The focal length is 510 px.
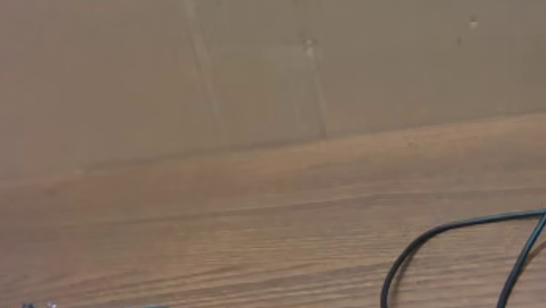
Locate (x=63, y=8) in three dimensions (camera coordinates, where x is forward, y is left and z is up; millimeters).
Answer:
(697, 272, 191)

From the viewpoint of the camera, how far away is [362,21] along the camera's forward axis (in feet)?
1.91

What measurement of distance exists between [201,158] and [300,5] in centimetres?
24.7

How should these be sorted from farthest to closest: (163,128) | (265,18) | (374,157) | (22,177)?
(22,177) > (163,128) > (265,18) > (374,157)

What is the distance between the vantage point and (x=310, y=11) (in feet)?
1.96

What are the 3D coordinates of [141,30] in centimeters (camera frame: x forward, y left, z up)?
(67.6, 16.7, 15.8)

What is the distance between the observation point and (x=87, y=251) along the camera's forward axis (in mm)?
555

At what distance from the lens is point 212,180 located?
633mm

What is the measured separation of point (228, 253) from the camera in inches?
18.78

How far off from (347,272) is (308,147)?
26.3 centimetres

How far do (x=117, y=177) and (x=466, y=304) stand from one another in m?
0.53

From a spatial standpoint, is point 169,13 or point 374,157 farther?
point 169,13

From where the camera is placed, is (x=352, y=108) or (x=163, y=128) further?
(x=163, y=128)

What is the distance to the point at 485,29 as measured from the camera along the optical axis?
544 millimetres

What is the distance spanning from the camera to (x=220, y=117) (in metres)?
0.70

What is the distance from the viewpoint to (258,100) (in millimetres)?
667

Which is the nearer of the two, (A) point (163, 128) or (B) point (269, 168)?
(B) point (269, 168)

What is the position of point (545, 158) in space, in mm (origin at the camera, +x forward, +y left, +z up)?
(471, -263, -5)

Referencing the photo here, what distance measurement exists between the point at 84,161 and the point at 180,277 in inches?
15.92

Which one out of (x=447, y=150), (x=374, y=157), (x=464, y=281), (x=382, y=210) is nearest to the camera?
(x=464, y=281)

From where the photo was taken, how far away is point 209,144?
0.72m

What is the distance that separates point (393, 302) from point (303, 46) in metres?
0.35

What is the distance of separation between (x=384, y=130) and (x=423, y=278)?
0.29 meters
